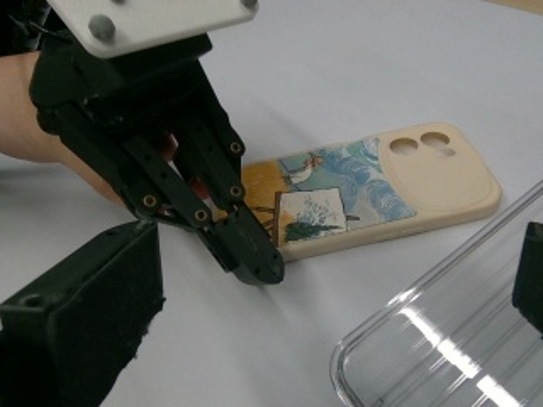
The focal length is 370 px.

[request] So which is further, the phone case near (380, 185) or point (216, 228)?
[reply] the phone case near (380, 185)
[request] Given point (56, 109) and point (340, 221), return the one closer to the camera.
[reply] point (56, 109)
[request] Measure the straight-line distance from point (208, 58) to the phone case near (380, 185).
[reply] 278mm
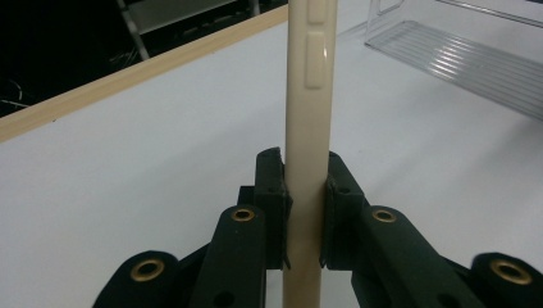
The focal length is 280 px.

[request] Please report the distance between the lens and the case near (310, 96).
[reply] 77mm
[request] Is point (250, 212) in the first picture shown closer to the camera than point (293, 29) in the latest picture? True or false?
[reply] false
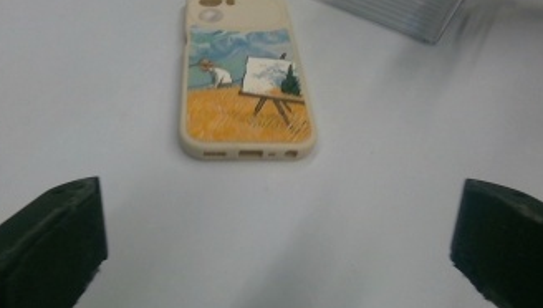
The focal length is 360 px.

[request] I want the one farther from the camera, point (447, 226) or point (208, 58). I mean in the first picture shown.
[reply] point (208, 58)
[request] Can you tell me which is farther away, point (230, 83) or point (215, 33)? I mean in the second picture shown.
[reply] point (215, 33)
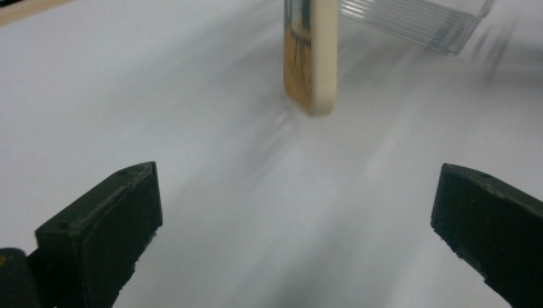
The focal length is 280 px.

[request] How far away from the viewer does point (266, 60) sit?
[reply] 252mm
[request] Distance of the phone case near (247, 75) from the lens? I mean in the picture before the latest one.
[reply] 237mm
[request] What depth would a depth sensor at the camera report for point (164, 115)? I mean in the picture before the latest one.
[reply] 223mm
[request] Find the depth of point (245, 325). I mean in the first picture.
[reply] 192mm
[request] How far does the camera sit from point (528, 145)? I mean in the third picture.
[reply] 254mm
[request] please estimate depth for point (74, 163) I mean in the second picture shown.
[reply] 256mm
